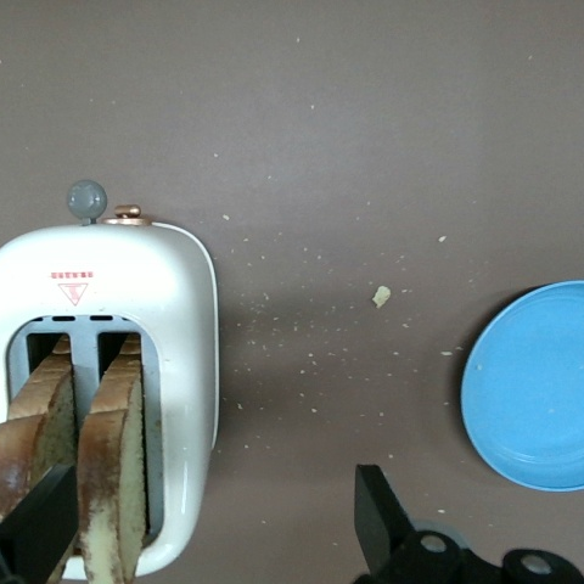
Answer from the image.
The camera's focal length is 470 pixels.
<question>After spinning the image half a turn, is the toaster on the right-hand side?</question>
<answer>yes</answer>
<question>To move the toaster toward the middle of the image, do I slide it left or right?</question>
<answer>right</answer>
